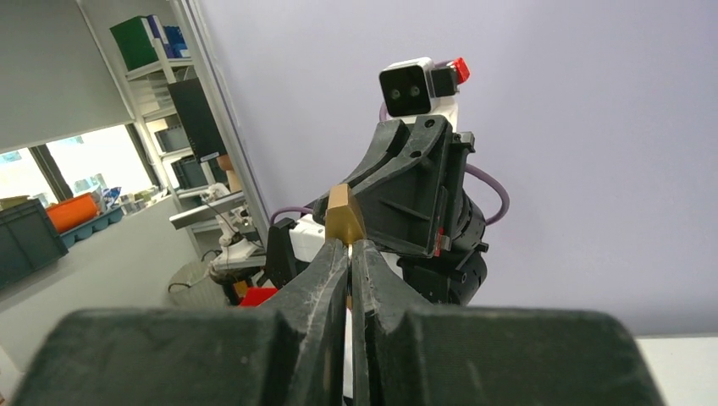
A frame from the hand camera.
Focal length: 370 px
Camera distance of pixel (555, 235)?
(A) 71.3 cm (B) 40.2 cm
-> A
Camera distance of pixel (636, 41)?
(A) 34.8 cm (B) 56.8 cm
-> B
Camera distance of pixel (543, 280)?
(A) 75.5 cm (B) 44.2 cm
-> A
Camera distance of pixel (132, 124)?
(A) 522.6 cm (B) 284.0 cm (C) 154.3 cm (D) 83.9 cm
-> B
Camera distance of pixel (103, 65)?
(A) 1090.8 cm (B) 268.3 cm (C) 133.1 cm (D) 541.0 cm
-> B
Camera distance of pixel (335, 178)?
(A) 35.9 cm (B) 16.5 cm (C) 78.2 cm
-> C
